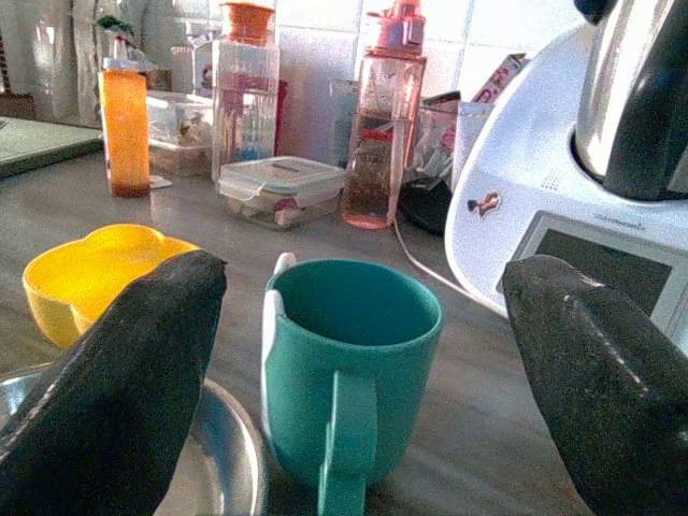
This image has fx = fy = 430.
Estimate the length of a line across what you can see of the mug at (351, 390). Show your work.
Physical size ≈ 7.3 cm
Edge pixels: (261, 366), (419, 409)
Size in the image = √((419 - 261)² + (409 - 366)²) = 164 px
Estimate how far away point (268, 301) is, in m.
0.181
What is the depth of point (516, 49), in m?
0.581
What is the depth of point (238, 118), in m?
0.603
